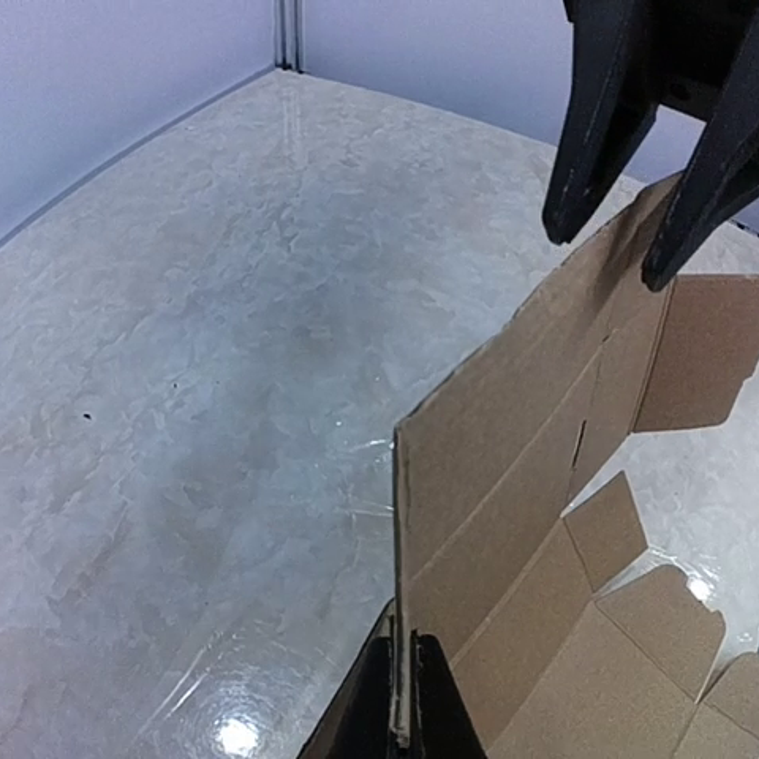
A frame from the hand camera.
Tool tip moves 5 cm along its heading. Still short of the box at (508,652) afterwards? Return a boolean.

true

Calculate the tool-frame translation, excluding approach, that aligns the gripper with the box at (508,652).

It's 5.7 cm to the right and 15.3 cm down.

